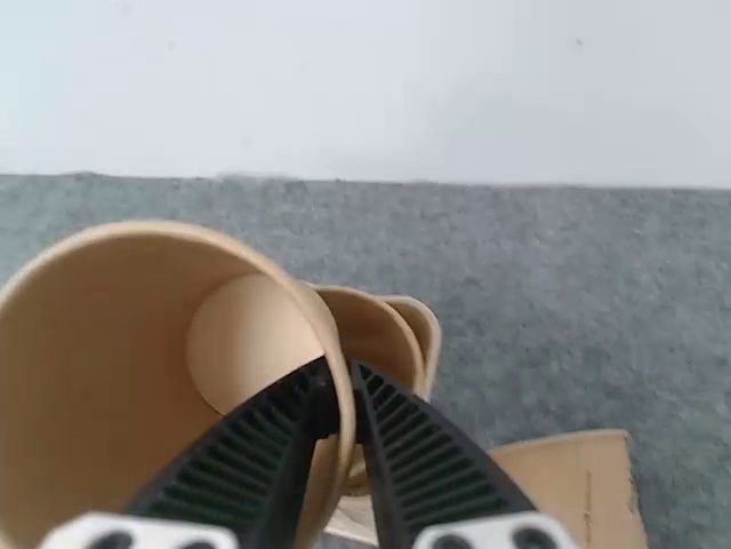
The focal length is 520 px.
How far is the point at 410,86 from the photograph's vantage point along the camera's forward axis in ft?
1.31

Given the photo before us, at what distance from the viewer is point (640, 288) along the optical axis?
0.35 metres

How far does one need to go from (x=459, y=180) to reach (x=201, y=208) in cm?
22.1

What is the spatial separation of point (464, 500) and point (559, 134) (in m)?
0.38

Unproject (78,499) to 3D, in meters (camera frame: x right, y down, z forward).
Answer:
(-0.070, 0.057, 0.129)

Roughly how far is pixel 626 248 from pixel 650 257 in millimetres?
16

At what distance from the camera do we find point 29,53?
0.41 metres

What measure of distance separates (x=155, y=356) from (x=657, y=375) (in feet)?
0.98

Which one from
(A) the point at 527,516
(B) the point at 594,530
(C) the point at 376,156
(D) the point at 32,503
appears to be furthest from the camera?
(C) the point at 376,156

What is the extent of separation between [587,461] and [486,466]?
192mm

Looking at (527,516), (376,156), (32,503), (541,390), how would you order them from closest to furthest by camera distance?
(527,516)
(32,503)
(541,390)
(376,156)

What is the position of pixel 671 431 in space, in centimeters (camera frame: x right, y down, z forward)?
(18.3, 9.5, 30.8)

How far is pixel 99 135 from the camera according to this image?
0.47 m

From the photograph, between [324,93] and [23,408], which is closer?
[23,408]

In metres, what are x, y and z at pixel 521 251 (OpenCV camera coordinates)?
(0.117, -0.014, 0.380)

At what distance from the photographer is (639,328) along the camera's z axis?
0.34 m

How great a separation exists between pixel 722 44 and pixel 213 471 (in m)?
0.42

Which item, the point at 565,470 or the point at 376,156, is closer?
the point at 565,470

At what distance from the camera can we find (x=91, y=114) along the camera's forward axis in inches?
17.84

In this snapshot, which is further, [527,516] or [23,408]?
[23,408]

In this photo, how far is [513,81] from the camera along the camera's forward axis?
1.266 feet

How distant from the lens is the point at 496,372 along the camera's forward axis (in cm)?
33.8

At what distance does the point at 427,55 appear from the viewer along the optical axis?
0.38 m
